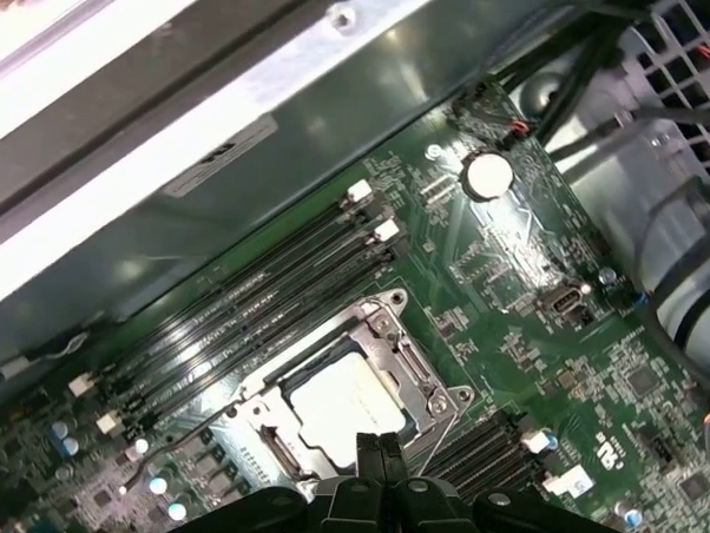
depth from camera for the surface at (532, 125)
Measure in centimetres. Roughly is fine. 20 cm
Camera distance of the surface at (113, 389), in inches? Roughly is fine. 8 in
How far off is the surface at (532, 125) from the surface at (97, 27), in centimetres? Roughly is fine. 21 cm
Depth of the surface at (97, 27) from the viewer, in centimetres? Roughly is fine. 22 cm
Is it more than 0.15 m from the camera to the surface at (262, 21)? nope
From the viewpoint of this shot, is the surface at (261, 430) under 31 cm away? yep
